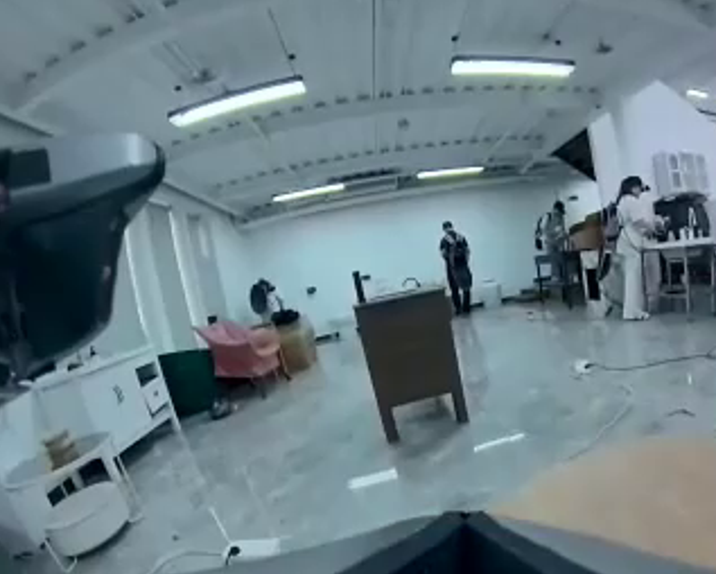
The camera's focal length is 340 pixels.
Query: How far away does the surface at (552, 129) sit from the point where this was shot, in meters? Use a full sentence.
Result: Looking through the camera, the surface at (552, 129) is about 4.538 meters away.
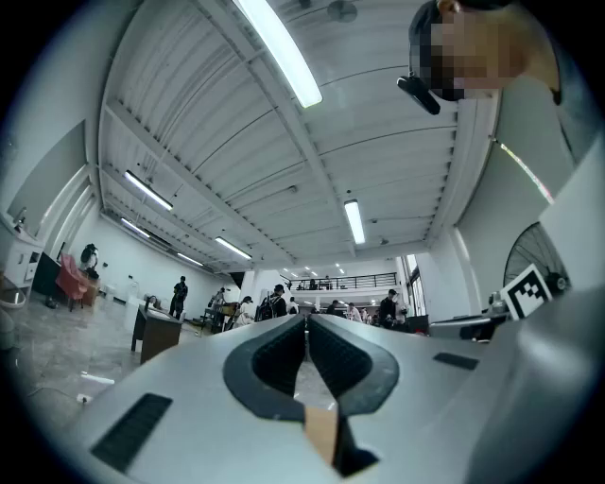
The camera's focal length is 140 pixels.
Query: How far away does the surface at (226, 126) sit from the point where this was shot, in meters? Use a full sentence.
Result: Looking through the camera, the surface at (226, 126) is about 1.287 meters away.
